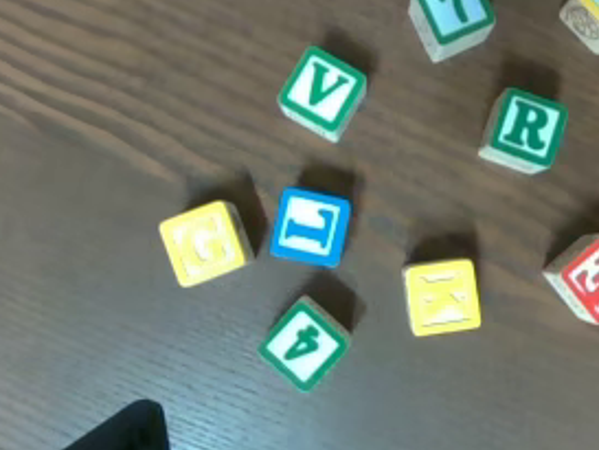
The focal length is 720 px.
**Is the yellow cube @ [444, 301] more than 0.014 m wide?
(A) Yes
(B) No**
(A)

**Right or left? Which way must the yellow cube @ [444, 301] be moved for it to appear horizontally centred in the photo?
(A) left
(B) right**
(A)

